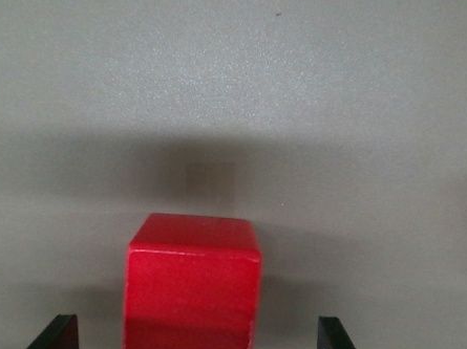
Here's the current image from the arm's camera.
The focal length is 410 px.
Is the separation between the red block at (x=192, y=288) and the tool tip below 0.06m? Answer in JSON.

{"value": true}

